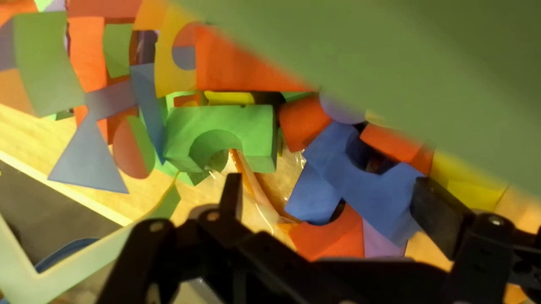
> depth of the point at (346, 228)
roughly 21.5 cm
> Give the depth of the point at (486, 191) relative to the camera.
roughly 16.1 cm
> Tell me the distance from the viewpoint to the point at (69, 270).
roughly 15.9 cm
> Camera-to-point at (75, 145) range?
roughly 16.5 cm
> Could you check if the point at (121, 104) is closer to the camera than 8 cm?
no
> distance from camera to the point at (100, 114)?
roughly 17.5 cm
